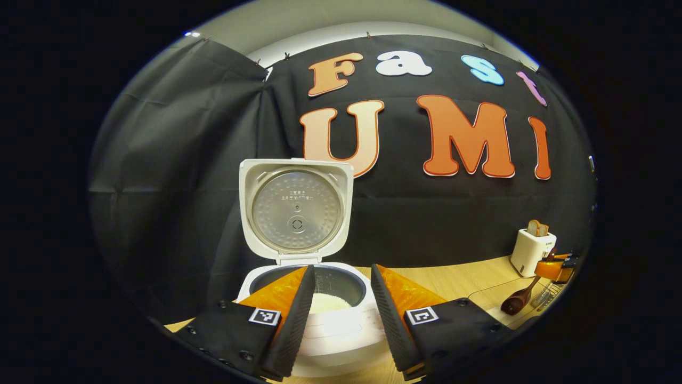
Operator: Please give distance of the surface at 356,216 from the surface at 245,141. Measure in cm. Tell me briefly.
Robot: Around 61.4 cm.
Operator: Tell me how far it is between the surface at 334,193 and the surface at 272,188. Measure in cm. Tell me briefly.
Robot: ~13.1 cm
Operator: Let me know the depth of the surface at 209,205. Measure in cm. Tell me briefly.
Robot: About 50.8 cm from the camera.
